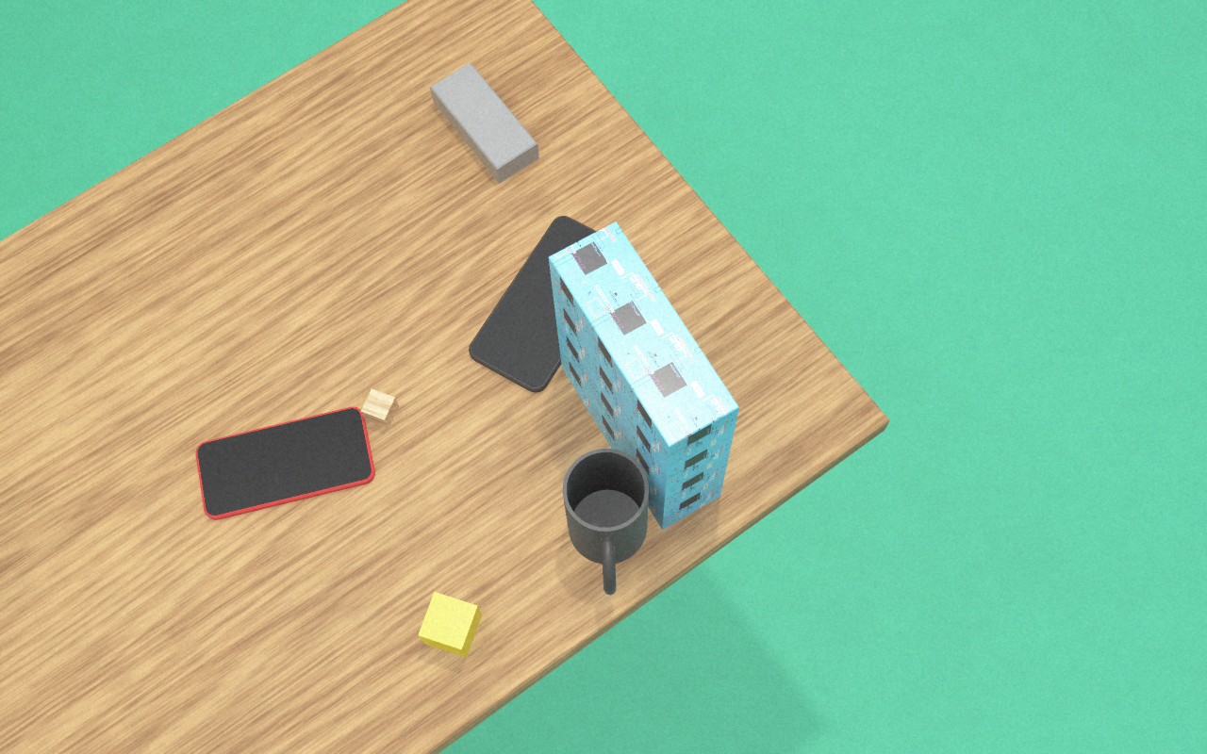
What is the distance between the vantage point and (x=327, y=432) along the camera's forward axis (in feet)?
3.868

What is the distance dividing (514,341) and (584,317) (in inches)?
8.73

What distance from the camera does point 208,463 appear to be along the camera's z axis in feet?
3.841

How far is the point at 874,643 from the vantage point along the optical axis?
1817 millimetres

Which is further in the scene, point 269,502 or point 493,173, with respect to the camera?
point 493,173

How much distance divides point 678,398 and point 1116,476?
1.140 metres

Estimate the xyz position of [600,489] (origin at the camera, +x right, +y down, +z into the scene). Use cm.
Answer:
(-0.3, 9.4, 115.8)

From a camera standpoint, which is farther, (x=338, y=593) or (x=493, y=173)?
(x=493, y=173)

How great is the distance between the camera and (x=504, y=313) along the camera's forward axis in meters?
1.216

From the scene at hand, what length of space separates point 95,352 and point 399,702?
41.3cm

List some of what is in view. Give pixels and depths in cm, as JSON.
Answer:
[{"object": "cube", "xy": [450, 624], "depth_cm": 108.9}, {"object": "mug", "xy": [606, 503], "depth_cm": 115.6}]

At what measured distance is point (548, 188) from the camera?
127.0 cm

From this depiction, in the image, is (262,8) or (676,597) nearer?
(676,597)

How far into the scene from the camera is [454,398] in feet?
3.927

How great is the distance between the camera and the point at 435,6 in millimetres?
1345

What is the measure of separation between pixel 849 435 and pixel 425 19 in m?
0.570

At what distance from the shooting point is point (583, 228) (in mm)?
1245

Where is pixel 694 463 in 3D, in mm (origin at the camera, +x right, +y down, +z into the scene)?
(67, 63, 1023)
